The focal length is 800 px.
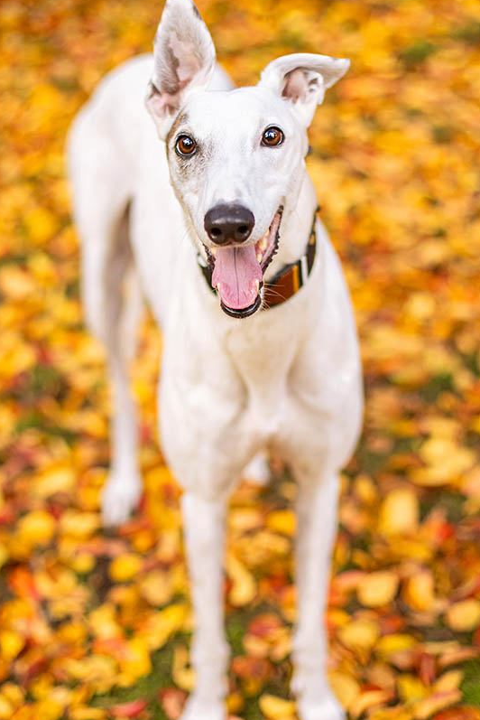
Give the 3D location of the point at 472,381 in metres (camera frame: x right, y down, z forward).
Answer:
(1.28, 0.12, 4.46)

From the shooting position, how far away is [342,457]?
9.17 ft

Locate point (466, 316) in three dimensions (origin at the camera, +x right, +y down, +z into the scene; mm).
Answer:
(1344, -257, 4789)

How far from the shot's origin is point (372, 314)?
4.90 meters

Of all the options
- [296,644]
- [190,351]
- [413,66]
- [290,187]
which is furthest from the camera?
[413,66]

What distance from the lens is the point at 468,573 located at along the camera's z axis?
11.8 feet

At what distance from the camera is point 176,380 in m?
2.65

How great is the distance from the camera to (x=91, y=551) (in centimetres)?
396

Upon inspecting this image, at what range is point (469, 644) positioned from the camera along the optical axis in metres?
3.36

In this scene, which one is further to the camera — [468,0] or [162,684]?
[468,0]

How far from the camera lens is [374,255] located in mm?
5279

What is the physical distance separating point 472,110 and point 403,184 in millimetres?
1089

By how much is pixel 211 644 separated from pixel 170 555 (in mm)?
875

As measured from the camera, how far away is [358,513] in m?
3.95

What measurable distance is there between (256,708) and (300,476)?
1.13 m

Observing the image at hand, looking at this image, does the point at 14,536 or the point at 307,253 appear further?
the point at 14,536

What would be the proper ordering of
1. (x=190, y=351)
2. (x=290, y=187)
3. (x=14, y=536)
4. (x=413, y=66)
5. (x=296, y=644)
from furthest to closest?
(x=413, y=66) → (x=14, y=536) → (x=296, y=644) → (x=190, y=351) → (x=290, y=187)

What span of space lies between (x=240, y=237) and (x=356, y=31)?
19.9ft

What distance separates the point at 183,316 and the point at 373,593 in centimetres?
172

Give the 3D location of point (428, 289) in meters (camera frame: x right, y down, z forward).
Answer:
(1.17, -0.44, 5.00)

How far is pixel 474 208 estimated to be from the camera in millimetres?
5527

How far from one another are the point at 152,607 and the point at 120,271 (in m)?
1.60

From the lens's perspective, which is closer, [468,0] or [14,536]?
[14,536]
